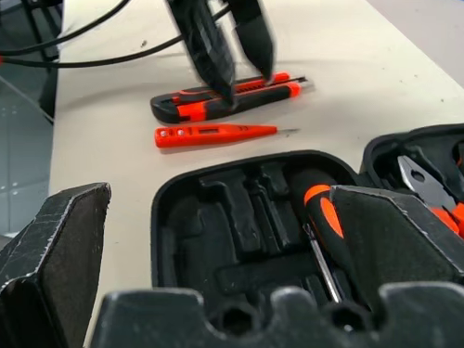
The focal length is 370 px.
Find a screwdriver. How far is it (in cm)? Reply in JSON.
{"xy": [206, 135], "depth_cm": 33.2}
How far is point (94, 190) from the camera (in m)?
0.09
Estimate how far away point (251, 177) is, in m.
0.27
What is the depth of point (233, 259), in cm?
23.7
